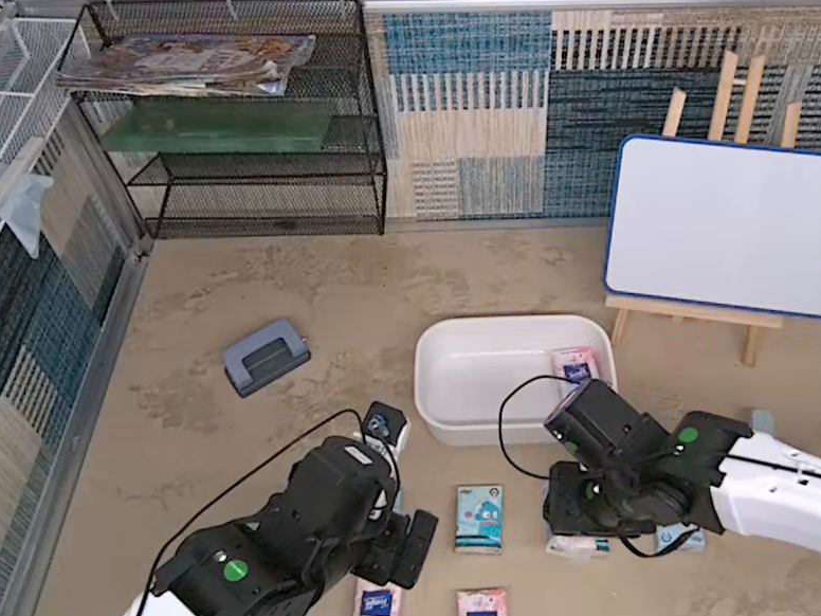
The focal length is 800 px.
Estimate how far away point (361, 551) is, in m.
0.67
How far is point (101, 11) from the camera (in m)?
0.94
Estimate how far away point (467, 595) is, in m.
0.85
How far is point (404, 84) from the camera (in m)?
1.08
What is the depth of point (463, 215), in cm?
125.3
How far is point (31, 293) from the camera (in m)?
1.00
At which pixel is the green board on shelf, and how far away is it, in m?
(139, 124), 1.031 m
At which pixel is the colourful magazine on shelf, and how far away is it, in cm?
(219, 64), 87.2 cm
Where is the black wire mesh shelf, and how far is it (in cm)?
(225, 116), 109.3 cm
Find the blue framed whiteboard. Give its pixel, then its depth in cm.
(687, 219), 95.4 cm
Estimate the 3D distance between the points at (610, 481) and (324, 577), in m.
0.25
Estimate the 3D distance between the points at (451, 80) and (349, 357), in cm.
39.5
